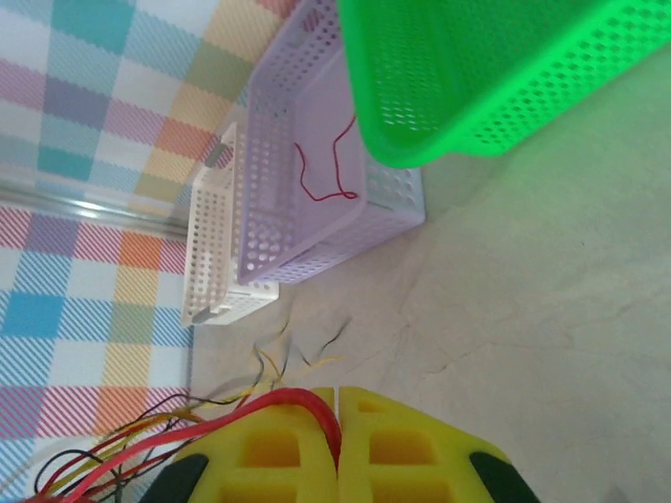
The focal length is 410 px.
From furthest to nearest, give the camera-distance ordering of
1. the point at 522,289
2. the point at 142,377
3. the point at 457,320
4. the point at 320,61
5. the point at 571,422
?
the point at 142,377 → the point at 320,61 → the point at 457,320 → the point at 522,289 → the point at 571,422

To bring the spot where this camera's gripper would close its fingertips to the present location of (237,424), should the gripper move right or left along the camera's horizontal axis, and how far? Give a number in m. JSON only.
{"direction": "left", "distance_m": 0.018}

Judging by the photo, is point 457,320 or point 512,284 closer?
point 512,284

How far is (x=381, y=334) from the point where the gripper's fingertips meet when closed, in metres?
0.316

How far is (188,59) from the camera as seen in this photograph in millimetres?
607

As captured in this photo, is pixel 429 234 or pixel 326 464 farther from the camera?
pixel 429 234

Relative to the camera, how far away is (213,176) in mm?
772

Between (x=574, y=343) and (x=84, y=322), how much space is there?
0.866 m

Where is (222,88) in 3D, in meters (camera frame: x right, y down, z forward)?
(-0.174, -0.266, 0.662)

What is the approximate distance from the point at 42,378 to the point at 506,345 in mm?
813

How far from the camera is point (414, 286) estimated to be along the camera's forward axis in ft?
1.235

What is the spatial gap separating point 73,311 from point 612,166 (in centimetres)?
90.9

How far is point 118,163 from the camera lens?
802mm

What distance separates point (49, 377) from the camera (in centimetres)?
75.4

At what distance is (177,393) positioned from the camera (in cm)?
87.1

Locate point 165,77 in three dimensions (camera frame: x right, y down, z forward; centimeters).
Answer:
(-25.6, -27.2, 63.2)

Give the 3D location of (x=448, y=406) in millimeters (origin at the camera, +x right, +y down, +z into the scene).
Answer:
(93, 121, 323)

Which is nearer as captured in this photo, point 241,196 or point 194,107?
point 241,196

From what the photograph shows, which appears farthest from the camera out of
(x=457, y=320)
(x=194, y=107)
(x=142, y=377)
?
(x=142, y=377)

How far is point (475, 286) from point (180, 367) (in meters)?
0.758

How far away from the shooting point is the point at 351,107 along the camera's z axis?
0.512 metres

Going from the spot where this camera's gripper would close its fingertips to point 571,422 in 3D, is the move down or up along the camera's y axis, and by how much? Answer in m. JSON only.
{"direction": "down", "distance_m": 0.068}

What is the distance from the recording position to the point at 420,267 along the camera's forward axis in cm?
37.4

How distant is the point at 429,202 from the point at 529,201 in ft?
0.322

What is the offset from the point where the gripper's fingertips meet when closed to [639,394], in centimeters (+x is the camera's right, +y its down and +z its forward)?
(16.8, 4.3, 13.1)

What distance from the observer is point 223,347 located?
0.732m

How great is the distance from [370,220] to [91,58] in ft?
1.691
